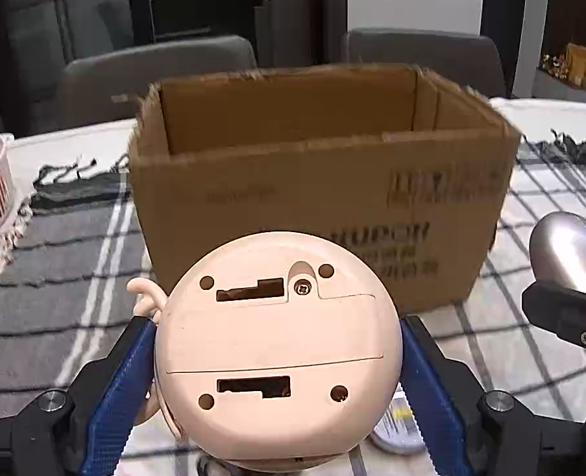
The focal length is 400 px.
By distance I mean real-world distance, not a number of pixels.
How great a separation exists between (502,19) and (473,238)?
314.7 centimetres

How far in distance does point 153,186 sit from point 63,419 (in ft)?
0.45

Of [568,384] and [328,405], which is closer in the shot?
[328,405]

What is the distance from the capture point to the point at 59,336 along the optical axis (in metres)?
0.28

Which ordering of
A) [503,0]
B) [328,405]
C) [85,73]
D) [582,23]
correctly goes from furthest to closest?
1. [503,0]
2. [582,23]
3. [85,73]
4. [328,405]

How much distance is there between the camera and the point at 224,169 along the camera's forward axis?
189 millimetres

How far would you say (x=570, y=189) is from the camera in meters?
0.44

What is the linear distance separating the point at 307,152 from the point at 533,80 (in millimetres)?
2945

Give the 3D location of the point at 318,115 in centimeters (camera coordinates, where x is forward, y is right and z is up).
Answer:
(33.0, 2.3, 10.4)

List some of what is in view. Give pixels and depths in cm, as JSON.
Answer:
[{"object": "open cardboard box", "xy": [317, 175], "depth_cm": 19.9}, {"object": "round pink toy", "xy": [279, 350], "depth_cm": 9.8}, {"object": "round tin", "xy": [400, 427], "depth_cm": 21.0}]

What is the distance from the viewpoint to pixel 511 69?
2.61 m

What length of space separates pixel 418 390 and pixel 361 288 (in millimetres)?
31

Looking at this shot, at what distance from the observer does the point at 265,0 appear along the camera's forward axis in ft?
4.66

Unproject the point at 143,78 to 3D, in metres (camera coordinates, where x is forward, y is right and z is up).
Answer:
(0.612, -0.255, 0.272)

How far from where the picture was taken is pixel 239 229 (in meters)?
0.21

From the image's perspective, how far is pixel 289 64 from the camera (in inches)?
62.95

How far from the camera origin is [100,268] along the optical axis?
33.8cm

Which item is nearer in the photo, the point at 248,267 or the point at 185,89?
the point at 248,267
